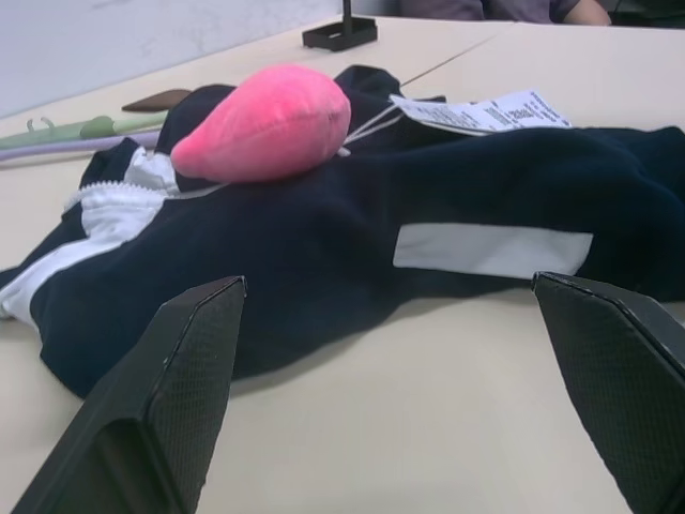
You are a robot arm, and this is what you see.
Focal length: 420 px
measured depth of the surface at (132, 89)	59 cm
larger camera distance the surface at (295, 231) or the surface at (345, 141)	The surface at (345, 141)
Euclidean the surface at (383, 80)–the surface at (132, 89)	41 cm
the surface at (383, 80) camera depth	37 cm
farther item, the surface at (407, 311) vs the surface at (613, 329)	The surface at (407, 311)
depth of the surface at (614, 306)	7 cm
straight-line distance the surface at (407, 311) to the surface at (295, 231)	7 cm
